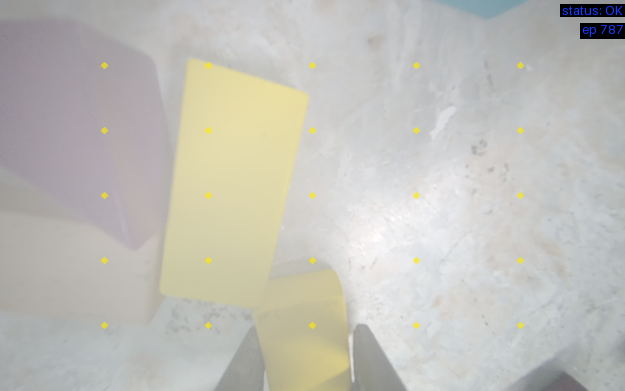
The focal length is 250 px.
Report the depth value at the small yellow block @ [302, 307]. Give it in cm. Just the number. 7.8
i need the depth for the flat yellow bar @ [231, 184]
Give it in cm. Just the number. 6.5
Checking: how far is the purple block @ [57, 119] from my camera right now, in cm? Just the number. 4.4
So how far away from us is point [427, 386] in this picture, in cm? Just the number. 11.7
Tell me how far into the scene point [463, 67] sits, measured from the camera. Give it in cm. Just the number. 8.1
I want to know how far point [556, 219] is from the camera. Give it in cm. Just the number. 10.2
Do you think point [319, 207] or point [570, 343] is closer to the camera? point [319, 207]
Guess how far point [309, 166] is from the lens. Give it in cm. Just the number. 8.3
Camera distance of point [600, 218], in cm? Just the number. 10.4
